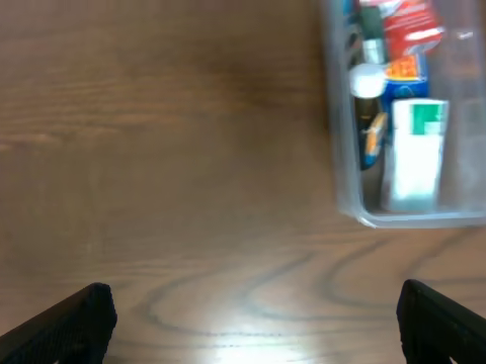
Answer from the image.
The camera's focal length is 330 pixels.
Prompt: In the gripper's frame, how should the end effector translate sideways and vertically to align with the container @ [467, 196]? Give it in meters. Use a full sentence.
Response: Move the gripper 0.258 m to the right and 0.112 m down.

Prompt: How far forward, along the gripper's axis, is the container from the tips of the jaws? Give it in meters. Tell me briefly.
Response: 0.269 m or so.

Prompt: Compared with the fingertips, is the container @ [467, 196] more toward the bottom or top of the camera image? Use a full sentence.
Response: The container @ [467, 196] is nearer the top of the camera image than the fingertips.

